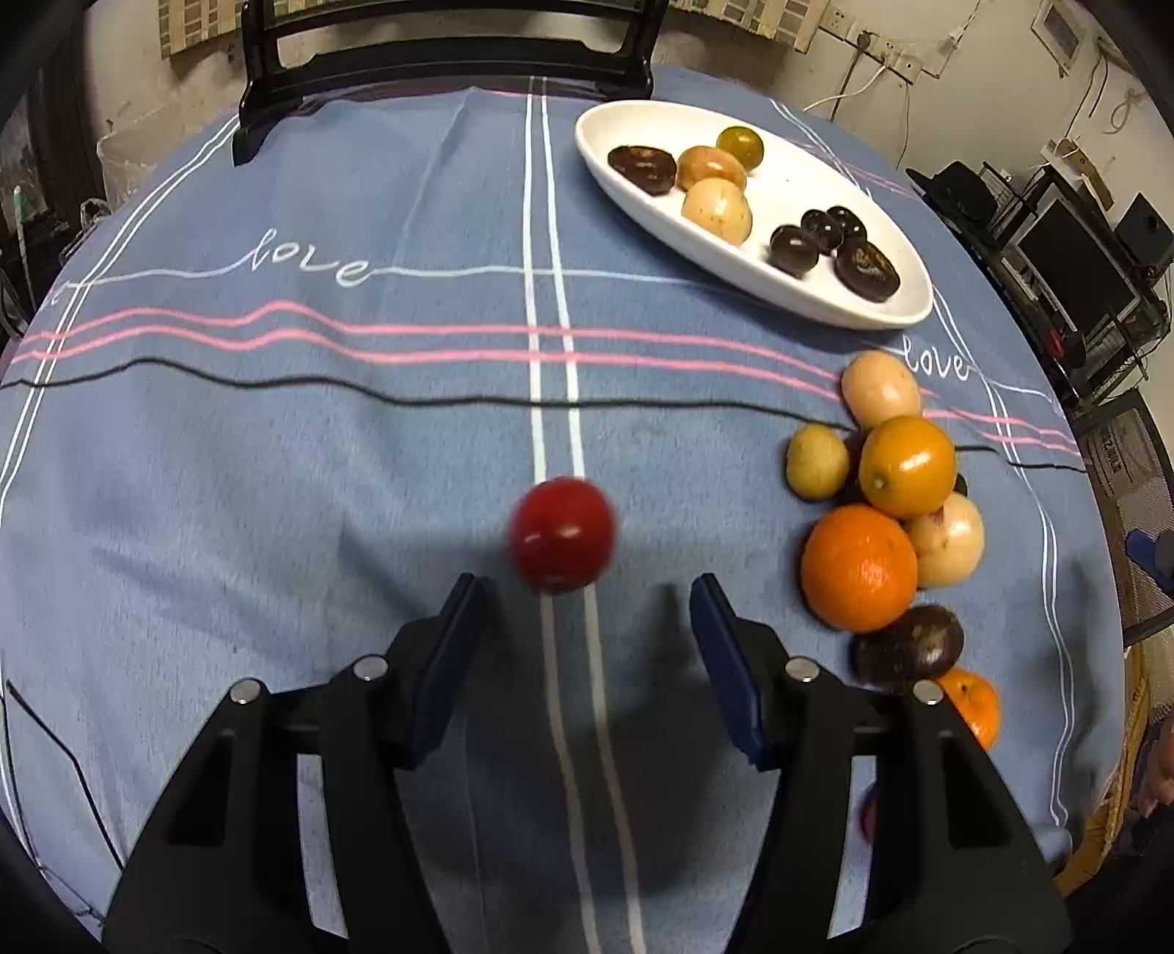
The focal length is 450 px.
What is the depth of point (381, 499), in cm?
13.1
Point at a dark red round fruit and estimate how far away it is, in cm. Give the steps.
Position in the image: (564, 521)
Opposite edges: (545, 482), (580, 587)
Apparent size = √((580 - 545)² + (587 - 482)²) = 111 px
Physical size ≈ 2.9 cm
Depth = focal length × physical size / apparent size = 450 × 2.9 / 111 = 11.8 cm
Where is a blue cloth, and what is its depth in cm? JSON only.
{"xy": [312, 505], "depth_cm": 12.3}
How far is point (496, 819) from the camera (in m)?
0.092
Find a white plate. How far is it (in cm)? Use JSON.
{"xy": [792, 183], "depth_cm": 29.5}
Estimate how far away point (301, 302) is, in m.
0.152
